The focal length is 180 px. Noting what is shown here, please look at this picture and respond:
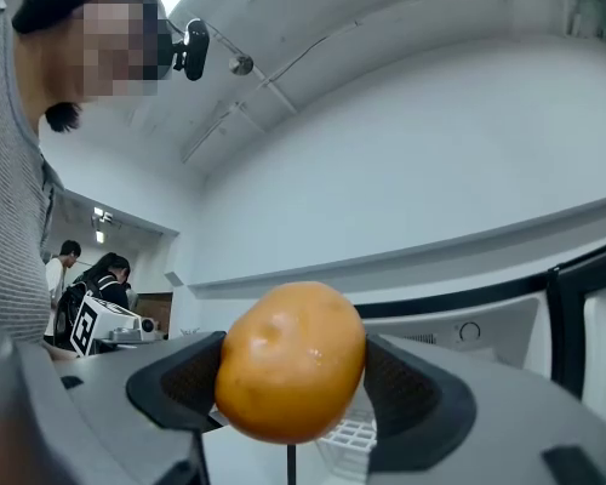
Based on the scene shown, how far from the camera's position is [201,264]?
5.913ft

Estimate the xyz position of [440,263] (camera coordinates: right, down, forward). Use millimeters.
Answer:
(704, 105, 821)

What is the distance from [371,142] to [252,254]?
1.155 m

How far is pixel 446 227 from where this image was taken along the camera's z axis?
73.6 cm

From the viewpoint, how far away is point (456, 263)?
0.775 metres

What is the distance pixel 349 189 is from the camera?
1.075 m

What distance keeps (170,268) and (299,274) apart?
1.699m

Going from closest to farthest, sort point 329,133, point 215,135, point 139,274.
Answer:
1. point 329,133
2. point 215,135
3. point 139,274

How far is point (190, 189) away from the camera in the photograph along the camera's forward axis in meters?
2.262

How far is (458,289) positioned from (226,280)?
1.646 m

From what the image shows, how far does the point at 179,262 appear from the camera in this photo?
1.890m

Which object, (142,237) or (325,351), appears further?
(142,237)

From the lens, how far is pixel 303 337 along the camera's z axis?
7.0cm

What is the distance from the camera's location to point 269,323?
0.074 metres

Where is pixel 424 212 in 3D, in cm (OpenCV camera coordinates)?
(59.4, -14.5, 80.7)

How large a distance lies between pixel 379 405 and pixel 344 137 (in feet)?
4.728

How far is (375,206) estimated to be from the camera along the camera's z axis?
95.9 centimetres

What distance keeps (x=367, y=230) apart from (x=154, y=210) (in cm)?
228.6

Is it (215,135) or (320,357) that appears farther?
(215,135)

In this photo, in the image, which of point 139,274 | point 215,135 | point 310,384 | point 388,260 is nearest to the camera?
point 310,384

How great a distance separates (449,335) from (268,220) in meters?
1.284

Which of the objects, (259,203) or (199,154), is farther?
(199,154)

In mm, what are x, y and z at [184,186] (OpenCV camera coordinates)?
(-1626, -794, 2195)
